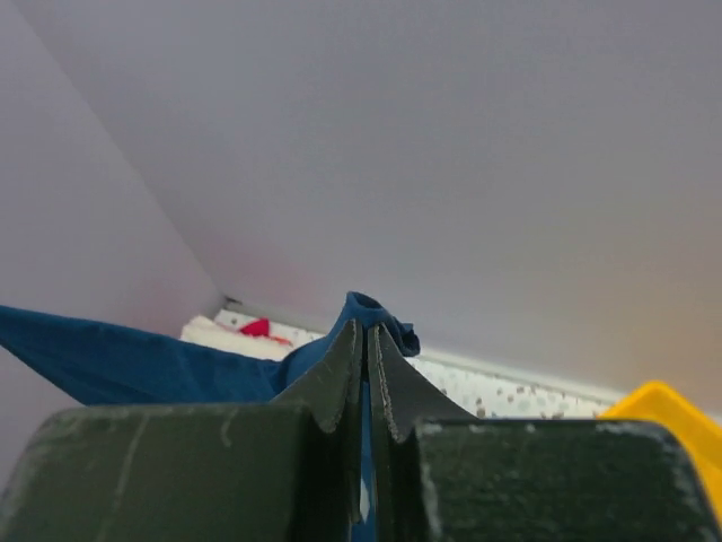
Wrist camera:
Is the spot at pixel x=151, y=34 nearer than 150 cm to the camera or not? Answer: Yep.
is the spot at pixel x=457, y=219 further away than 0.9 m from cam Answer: Nope.
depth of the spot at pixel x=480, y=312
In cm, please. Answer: Roughly 69.0 cm.
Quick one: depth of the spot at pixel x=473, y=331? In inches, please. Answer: Roughly 28.8 in.
